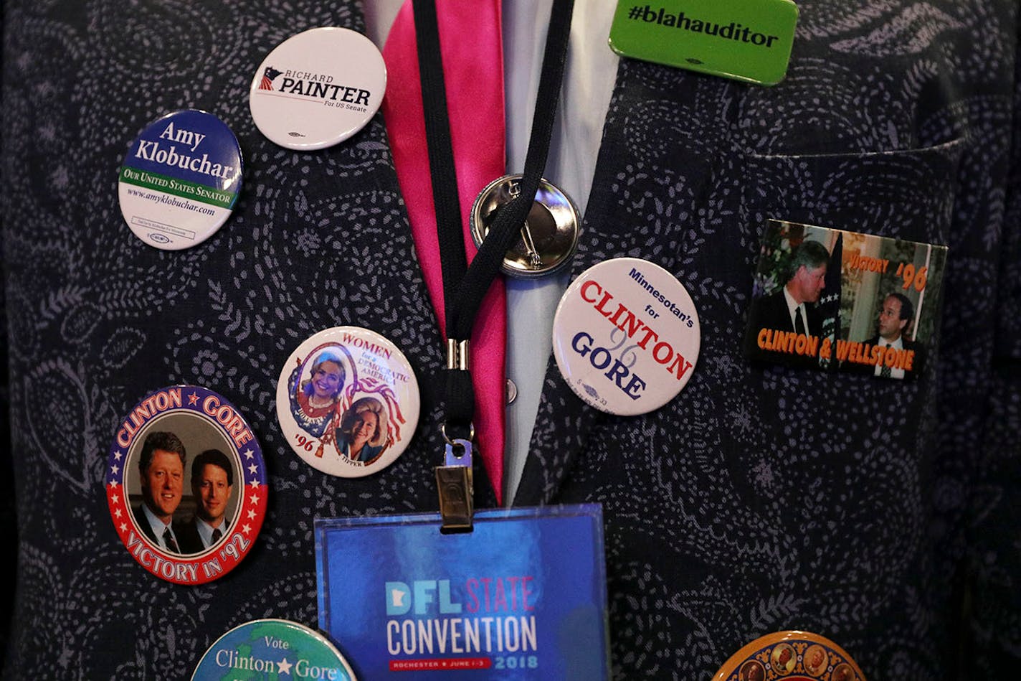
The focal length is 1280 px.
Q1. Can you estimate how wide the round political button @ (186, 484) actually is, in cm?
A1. 6.3

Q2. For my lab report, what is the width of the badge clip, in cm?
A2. 1.4

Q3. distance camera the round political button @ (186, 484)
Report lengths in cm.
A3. 50.5

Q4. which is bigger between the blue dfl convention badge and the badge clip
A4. blue dfl convention badge

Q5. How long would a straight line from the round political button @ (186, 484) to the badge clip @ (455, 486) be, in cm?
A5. 10.9

